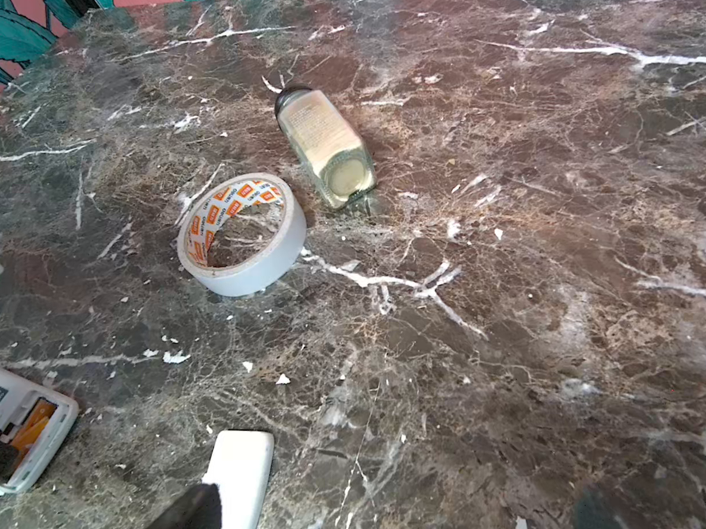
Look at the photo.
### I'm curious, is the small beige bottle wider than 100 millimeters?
No.

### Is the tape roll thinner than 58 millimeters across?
No.

